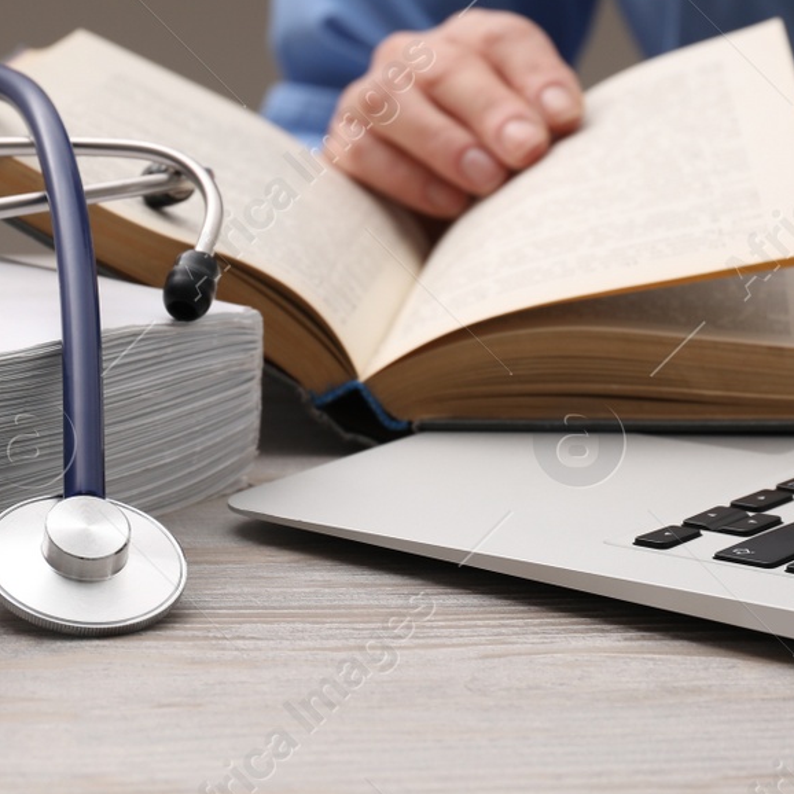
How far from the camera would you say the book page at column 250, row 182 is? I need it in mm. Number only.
816
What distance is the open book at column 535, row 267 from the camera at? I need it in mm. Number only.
757
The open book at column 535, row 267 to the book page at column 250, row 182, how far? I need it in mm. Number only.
100
